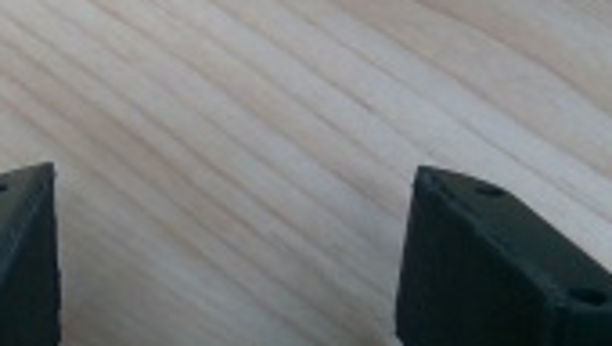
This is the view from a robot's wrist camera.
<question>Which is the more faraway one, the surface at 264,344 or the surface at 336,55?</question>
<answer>surface at 336,55</answer>
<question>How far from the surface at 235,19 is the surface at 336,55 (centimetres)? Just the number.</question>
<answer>1.8</answer>
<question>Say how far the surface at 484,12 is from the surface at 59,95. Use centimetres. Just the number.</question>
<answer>7.8</answer>
